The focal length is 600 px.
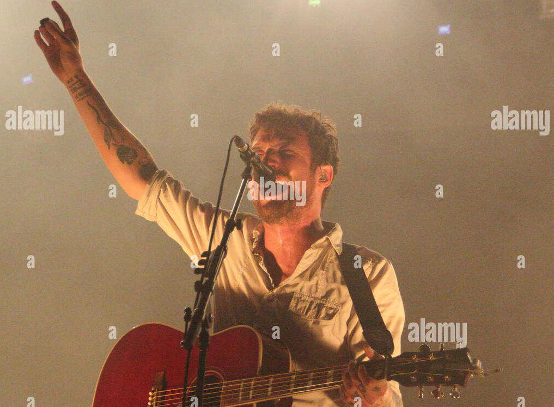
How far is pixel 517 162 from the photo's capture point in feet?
11.0

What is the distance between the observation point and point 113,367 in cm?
318

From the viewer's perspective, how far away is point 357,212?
10.9 ft

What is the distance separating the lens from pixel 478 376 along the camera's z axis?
319 cm

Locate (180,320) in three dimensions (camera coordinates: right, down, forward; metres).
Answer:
(-0.54, 0.65, 3.30)

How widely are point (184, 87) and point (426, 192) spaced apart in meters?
1.52

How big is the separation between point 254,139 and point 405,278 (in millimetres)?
1147

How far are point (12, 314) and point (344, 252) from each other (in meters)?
1.92

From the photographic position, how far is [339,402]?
3063 mm

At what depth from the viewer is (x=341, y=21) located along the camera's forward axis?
11.5ft

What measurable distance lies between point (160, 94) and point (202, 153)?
1.41 feet

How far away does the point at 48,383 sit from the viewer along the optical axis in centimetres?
334

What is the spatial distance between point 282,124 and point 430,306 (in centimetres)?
130

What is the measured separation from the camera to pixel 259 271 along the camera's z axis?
3275 mm

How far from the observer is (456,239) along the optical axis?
10.9 ft

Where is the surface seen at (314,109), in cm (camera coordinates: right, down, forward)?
(21, -54, 342)

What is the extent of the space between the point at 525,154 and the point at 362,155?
3.00 feet

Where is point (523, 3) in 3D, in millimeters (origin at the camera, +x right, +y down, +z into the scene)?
(1410, -1145, 3450)
